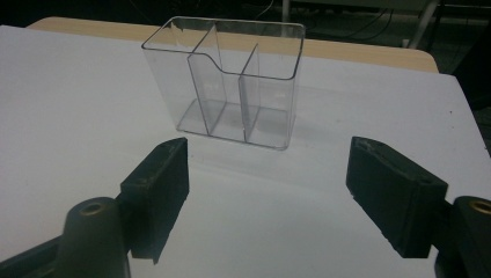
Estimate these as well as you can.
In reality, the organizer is 12.5cm wide.
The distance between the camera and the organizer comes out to 23.9cm.
